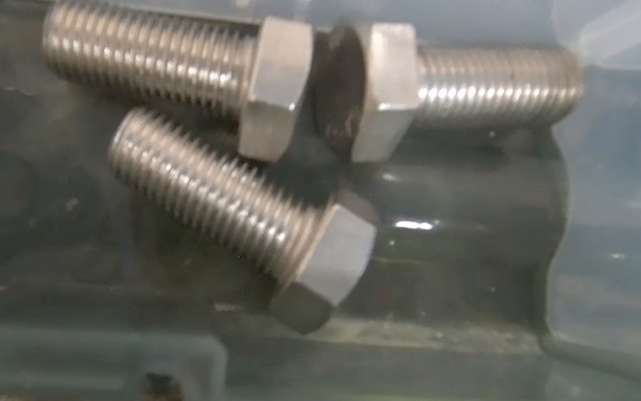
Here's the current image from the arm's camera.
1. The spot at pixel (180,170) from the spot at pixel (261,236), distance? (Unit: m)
About 0.019 meters.
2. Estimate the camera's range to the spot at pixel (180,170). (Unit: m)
About 0.082 meters.
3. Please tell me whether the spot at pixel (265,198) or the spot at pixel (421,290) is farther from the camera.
The spot at pixel (421,290).
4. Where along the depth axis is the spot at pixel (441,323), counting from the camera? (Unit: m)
About 0.112 meters.
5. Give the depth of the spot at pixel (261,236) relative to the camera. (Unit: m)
About 0.084 meters.
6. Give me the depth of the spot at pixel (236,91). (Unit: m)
About 0.083 meters.
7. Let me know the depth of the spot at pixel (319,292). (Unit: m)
About 0.078 meters.
